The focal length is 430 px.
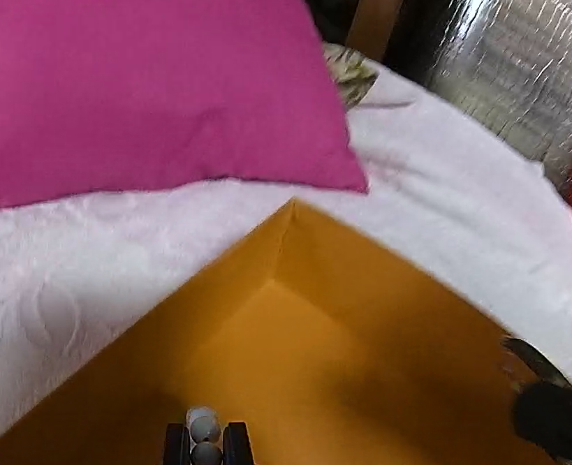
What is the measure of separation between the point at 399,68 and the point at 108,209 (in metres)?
0.831

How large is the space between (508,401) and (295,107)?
282 millimetres

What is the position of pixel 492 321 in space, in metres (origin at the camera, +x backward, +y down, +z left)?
(-0.195, 0.038, -0.105)

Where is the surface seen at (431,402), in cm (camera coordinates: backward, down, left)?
(-22.0, 9.0, -8.6)

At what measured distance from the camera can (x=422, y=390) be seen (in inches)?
8.81

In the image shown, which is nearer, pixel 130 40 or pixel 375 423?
pixel 375 423

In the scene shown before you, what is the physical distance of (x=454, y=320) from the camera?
20.6 cm

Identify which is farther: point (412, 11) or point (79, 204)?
point (412, 11)

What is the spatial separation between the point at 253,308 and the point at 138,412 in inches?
3.56

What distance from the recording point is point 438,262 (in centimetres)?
37.5

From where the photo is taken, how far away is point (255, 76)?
33.9 centimetres

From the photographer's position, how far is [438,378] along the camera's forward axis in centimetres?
22.2

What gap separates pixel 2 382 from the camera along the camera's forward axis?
0.517 feet

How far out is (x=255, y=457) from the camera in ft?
0.538

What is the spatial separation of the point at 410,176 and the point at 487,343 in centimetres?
34.8

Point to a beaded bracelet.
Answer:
[205, 461]

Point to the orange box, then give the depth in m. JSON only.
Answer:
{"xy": [375, 336], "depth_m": 0.235}

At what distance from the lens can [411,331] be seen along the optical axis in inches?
8.73
